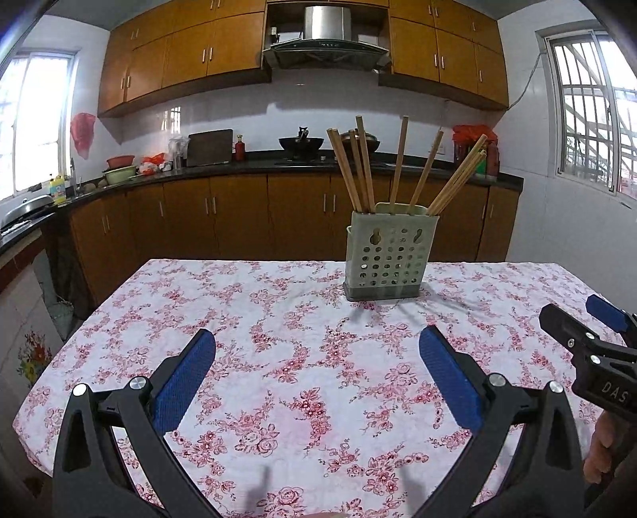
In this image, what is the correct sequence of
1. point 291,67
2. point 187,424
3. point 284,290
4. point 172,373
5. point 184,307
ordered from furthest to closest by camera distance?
point 291,67 > point 284,290 > point 184,307 > point 187,424 > point 172,373

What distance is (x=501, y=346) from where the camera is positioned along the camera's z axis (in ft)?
0.871

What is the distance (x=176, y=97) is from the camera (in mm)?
1554

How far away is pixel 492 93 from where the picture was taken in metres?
1.281

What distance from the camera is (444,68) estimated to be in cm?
124.2

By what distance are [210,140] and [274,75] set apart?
76.6 centimetres

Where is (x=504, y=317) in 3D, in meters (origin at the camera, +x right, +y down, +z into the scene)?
(0.320, 0.101, 0.323)

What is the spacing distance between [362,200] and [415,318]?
0.190m

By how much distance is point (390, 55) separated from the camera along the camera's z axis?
125.8 cm

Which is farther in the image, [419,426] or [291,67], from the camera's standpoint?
[291,67]

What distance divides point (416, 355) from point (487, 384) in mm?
232

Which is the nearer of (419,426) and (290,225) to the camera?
(419,426)

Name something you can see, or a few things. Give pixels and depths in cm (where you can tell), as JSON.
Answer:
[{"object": "holder", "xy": [388, 255], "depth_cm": 35.5}, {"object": "chopsticks", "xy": [398, 167]}]

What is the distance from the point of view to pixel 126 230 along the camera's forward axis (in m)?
1.453

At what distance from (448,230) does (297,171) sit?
1.115m

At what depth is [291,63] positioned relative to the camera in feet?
4.727

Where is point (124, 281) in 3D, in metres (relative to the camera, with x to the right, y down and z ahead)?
(-1.477, 0.170, 1.445)

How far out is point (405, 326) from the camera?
32.5 centimetres
